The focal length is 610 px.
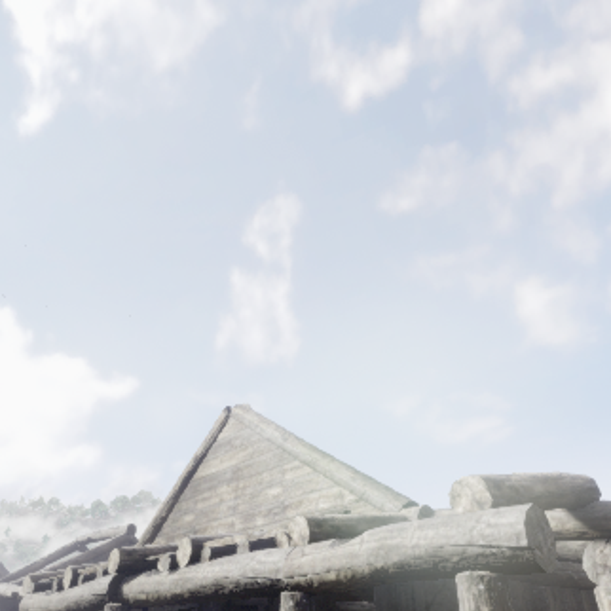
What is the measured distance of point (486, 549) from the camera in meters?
5.15

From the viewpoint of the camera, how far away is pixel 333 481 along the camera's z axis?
32.7 ft

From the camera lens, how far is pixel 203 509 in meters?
12.5

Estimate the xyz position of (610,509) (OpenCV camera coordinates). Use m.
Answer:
(3.32, 2.38, 6.94)

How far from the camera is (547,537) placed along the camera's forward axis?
5.25 m

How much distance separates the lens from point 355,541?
6.17m

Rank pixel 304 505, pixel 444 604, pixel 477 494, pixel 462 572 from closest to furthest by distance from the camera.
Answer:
pixel 462 572
pixel 477 494
pixel 444 604
pixel 304 505

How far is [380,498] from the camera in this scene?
29.8 feet

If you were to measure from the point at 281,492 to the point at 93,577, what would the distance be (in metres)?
4.06

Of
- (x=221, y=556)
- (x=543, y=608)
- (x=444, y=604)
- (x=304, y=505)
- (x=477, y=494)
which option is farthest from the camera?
(x=304, y=505)

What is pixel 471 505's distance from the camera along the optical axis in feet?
18.6

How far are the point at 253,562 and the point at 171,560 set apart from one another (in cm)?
192

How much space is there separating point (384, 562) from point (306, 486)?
4.76 metres

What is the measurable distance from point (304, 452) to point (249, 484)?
1683mm

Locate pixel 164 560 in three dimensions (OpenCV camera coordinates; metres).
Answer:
(-2.15, 3.99, 8.50)

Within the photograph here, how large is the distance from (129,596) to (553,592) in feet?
22.0

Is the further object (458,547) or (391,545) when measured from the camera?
(391,545)

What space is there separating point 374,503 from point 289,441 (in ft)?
8.14

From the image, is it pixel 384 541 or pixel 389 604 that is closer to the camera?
pixel 384 541

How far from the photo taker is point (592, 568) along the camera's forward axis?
6850 mm

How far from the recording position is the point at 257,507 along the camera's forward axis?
11171mm

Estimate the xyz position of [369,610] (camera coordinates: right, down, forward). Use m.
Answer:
(1.69, 8.29, 15.29)
